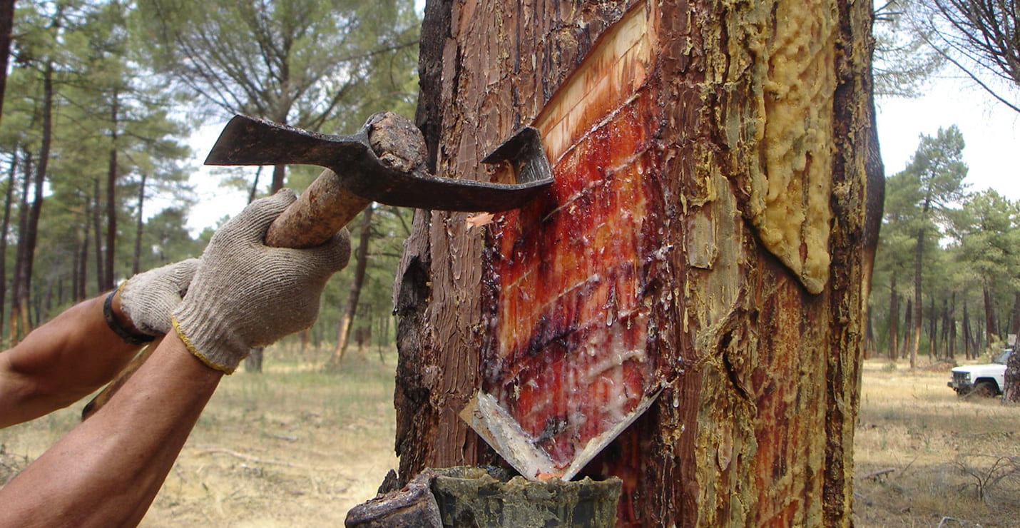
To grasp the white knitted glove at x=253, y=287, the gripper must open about 12 cm.
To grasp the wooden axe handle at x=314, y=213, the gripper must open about 4 cm.
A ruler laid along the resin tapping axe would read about 38 cm.
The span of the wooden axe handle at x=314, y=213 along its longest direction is 36 cm.
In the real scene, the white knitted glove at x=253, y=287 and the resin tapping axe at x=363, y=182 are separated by 23 cm, point to point.
